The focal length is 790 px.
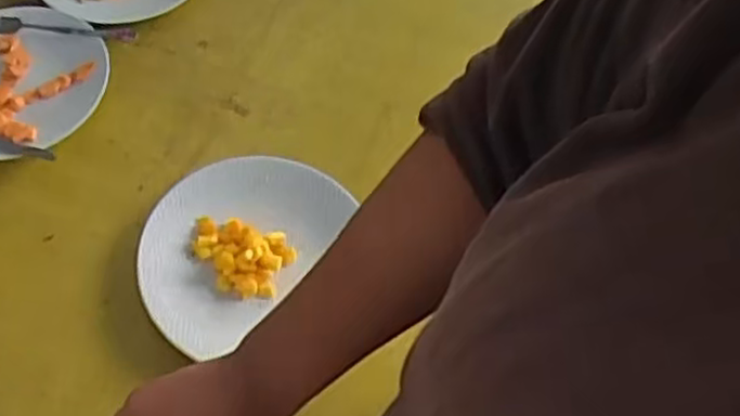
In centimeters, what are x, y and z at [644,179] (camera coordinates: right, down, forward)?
(7.8, -0.9, 24.7)

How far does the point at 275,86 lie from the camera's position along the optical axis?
31.57 inches

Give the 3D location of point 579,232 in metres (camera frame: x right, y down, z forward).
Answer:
(0.062, 0.006, 0.257)

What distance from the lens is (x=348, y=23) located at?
869mm

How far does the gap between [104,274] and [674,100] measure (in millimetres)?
539

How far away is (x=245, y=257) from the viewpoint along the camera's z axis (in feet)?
2.177

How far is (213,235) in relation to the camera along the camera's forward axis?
685 mm

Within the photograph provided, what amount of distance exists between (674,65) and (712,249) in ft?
0.230

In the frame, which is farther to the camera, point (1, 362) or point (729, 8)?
point (1, 362)

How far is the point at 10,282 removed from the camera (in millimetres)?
668

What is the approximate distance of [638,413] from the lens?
0.699 feet

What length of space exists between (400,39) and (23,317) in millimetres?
486

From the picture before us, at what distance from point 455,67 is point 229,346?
1.326 feet

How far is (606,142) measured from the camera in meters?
0.285

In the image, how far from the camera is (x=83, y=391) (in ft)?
2.055

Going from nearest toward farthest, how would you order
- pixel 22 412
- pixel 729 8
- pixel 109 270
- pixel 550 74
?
1. pixel 729 8
2. pixel 550 74
3. pixel 22 412
4. pixel 109 270

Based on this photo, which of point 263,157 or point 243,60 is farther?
point 243,60

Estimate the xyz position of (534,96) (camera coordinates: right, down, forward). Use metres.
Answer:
(0.073, -0.051, 0.373)

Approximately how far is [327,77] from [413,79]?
9.0cm

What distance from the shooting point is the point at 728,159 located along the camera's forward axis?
0.229 meters

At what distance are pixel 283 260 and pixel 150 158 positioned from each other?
6.86 inches

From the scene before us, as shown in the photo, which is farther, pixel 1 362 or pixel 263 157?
pixel 263 157

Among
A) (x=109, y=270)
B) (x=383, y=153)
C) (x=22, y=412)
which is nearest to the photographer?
(x=22, y=412)
